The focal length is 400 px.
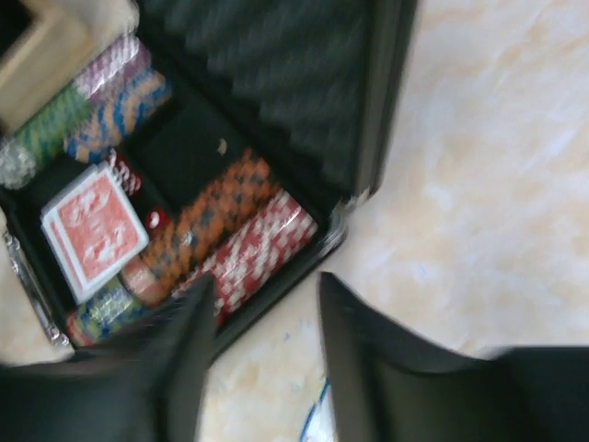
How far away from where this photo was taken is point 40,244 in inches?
12.61

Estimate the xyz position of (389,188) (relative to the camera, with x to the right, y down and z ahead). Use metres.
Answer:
(0.072, -0.025, 0.304)

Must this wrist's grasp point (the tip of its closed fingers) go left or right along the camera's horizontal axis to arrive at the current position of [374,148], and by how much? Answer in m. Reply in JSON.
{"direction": "right", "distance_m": 0.051}

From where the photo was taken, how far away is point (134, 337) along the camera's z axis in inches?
3.32

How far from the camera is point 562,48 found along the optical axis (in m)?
0.31

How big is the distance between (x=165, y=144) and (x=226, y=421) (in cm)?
23.3

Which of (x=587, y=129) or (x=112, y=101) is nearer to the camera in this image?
(x=587, y=129)

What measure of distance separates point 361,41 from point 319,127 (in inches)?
3.80

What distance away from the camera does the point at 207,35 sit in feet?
0.89

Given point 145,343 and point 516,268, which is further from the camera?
point 516,268

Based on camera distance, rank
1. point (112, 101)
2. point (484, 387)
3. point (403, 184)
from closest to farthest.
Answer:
1. point (484, 387)
2. point (403, 184)
3. point (112, 101)

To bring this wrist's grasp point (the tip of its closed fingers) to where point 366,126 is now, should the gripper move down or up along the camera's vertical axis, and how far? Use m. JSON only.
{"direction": "up", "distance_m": 0.065}

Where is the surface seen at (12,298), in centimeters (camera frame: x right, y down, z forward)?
(-26.0, 7.2, 35.3)

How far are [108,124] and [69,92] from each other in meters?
0.06

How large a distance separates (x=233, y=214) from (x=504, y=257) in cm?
18.7

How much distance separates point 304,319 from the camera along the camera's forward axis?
0.946 ft

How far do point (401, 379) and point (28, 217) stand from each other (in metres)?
0.38

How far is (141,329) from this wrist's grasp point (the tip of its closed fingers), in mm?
65

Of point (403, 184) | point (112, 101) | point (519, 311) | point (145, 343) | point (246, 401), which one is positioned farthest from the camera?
point (112, 101)

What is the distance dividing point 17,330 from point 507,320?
39.3 cm

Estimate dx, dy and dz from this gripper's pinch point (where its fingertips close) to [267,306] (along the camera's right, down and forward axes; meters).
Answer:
(-0.009, 0.036, 0.121)

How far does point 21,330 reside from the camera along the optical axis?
13.39 inches

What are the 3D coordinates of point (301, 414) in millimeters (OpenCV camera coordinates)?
(4, 131, 267)

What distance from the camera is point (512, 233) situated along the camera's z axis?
274mm

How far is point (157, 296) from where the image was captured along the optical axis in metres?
0.28

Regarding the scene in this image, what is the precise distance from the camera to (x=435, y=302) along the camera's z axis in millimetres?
271
